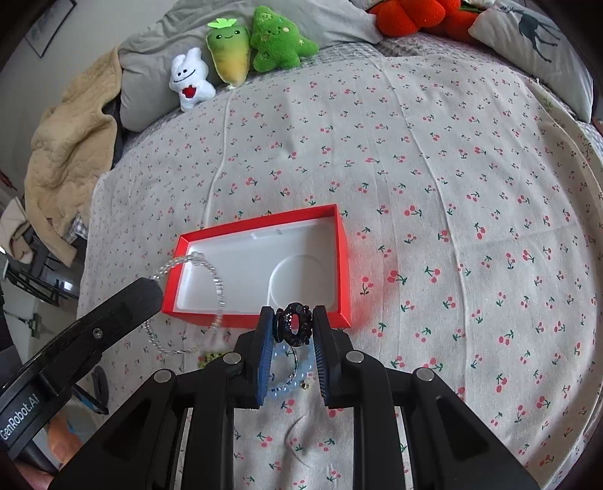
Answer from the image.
Question: Pixel (x=311, y=263) to pixel (x=386, y=201), how far?
(A) 11 centimeters
(B) 6 centimeters
Answer: A

Question: Pixel (x=318, y=403) to pixel (x=130, y=132), how far?
(A) 36 centimeters
(B) 66 centimeters
(C) 123 centimeters
Answer: C

Question: Pixel (x=210, y=82) to pixel (x=441, y=292), how far?
(A) 71 centimeters
(B) 48 centimeters
(C) 33 centimeters
(D) 22 centimeters
Answer: A

Question: Along the viewing direction, how far away is pixel (x=311, y=263)?
(A) 32 centimeters
(B) 51 centimeters
(C) 20 centimeters
Answer: C

Question: What's the depth of pixel (x=318, y=403) in this frame?
(A) 35 centimeters
(B) 18 centimeters
Answer: B

Question: How much extra depth does pixel (x=210, y=82) have over pixel (x=441, y=292)?
(A) 32 centimeters
(B) 19 centimeters
Answer: A

Question: How far off is pixel (x=296, y=426) from whoever took this picture?
(A) 173 centimeters
(B) 17 centimeters
(C) 79 centimeters
(D) 36 centimeters
Answer: B

